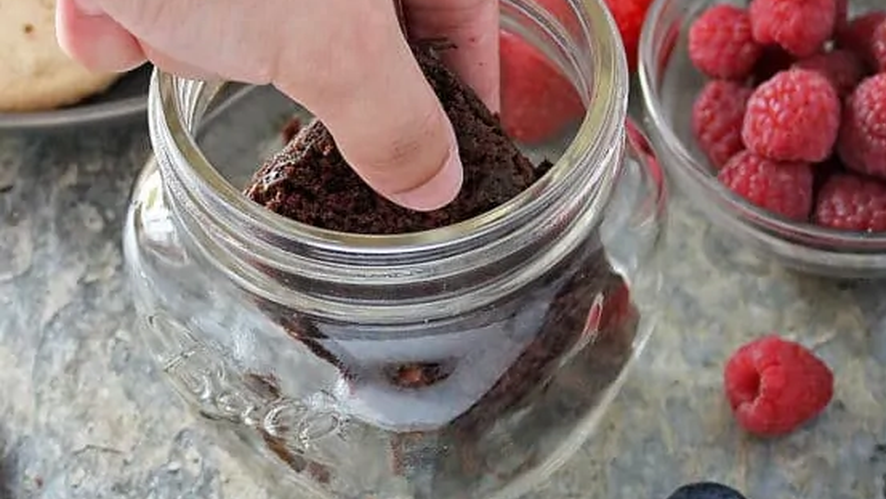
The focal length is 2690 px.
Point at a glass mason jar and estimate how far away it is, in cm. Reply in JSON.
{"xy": [410, 310], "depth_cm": 42.8}
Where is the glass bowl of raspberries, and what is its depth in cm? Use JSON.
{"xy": [854, 89], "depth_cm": 51.4}
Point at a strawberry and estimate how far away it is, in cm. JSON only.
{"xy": [534, 73], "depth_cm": 48.3}
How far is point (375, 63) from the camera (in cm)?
39.5
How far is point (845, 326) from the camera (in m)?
0.509
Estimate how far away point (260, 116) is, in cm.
49.5
